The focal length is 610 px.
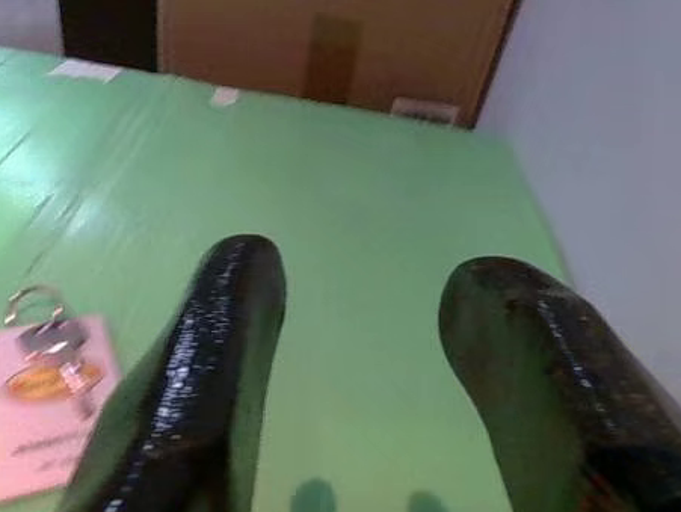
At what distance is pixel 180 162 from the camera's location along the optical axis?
39.7 cm

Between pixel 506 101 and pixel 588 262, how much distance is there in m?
0.225

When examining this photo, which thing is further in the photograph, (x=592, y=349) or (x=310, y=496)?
(x=310, y=496)

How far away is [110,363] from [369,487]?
0.117 meters

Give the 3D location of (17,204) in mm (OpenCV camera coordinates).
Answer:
(-183, -29, 334)

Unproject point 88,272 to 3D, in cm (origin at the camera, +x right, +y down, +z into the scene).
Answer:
(-12.6, 0.8, 29.7)

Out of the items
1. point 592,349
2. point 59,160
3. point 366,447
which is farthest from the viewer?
point 59,160

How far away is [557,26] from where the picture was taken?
47.3cm

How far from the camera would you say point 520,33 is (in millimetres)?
546

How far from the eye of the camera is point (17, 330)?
25.9 cm

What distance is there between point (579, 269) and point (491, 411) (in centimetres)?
33.8

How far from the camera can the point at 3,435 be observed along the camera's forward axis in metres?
0.222

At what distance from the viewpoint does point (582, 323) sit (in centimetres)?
7.2

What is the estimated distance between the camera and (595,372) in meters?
0.065

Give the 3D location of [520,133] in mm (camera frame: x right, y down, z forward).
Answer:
(153, -106, 522)

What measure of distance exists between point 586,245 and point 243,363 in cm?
36.6

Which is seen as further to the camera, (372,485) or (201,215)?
(201,215)

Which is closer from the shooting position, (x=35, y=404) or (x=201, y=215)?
(x=35, y=404)

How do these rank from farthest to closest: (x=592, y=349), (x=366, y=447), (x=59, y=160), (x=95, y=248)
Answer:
(x=59, y=160), (x=95, y=248), (x=366, y=447), (x=592, y=349)

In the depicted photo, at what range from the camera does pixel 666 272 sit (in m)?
0.308

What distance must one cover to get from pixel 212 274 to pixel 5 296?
240 mm

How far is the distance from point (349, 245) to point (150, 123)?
18.8cm

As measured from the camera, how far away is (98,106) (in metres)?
0.440
